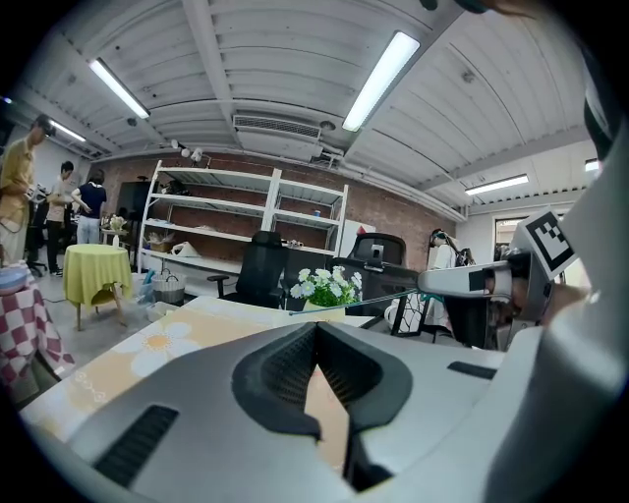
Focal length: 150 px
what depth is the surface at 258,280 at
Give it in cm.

140.3 cm.

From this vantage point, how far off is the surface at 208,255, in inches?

83.8 in from the camera.

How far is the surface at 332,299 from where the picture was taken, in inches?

It's roughly 14.3 in from the lens.

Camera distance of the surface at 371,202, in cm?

It's about 278.6 cm away.

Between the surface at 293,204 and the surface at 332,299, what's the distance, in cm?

approx 233.3 cm

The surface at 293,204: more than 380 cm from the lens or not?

no

